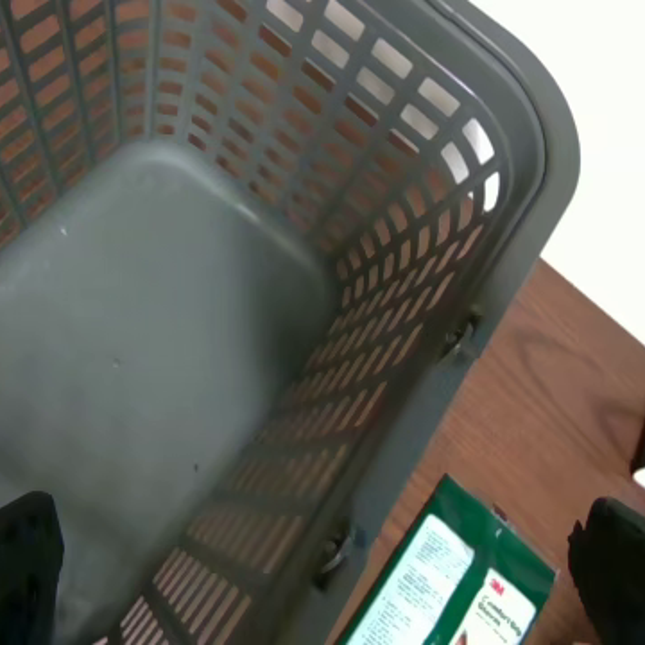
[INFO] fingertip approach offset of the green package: 26.7 centimetres.
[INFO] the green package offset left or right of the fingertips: 11.4 centimetres to the right.
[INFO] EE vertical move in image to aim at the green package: Down.
